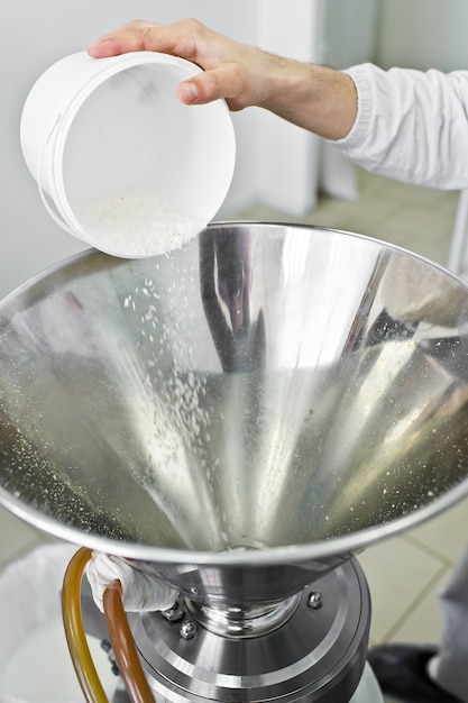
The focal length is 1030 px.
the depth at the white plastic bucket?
36.3 in

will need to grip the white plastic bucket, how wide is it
7.7 in

